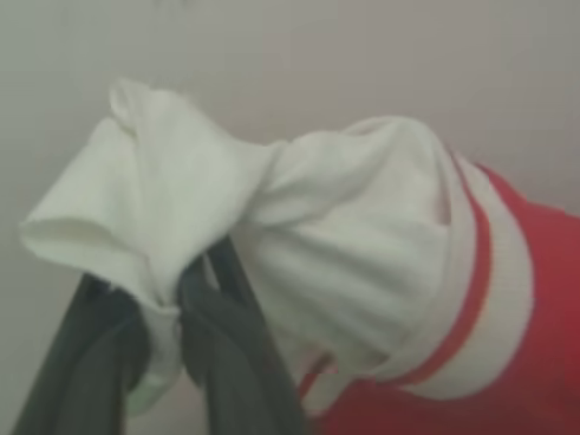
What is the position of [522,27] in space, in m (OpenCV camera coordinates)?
(0.107, -0.089, 0.285)

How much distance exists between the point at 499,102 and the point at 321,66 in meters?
0.092

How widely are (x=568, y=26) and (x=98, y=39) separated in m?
0.220

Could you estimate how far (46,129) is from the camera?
268mm

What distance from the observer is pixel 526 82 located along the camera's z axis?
0.985ft

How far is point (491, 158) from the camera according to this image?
0.319 meters

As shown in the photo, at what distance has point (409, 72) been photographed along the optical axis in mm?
287

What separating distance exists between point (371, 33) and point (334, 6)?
0.022m

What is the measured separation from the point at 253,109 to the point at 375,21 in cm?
6.8

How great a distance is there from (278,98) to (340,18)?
4.7 centimetres

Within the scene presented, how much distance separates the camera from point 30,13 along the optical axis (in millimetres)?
239

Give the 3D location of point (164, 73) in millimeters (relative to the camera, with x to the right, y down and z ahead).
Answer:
(-59, -68, 265)

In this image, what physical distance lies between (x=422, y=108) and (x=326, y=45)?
0.196 feet

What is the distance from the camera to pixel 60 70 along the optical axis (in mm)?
254

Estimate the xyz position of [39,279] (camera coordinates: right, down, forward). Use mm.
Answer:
(-143, 36, 314)

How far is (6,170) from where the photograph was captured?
0.904 feet

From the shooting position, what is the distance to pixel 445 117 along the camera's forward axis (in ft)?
0.992

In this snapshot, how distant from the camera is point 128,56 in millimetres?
257
